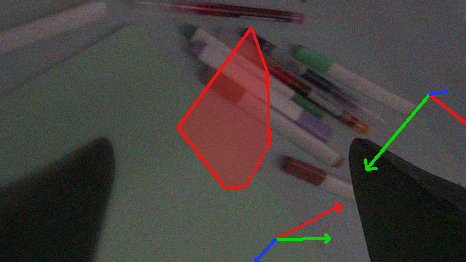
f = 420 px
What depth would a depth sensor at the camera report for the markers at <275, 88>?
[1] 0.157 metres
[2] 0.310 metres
[2] 0.310 metres
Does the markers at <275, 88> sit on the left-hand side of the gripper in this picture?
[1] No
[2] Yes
[1] No
